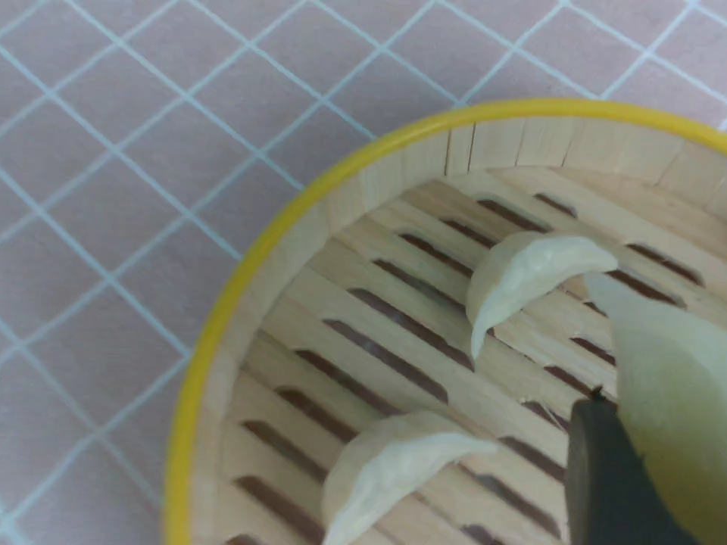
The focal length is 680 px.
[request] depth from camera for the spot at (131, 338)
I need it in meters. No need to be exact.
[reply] 0.24
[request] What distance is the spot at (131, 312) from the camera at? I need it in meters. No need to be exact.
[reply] 0.24
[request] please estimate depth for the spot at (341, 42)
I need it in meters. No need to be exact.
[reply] 0.30
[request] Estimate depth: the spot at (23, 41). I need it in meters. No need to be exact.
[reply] 0.30
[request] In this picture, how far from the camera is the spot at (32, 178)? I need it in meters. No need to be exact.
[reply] 0.27
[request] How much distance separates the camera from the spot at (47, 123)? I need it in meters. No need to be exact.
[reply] 0.28
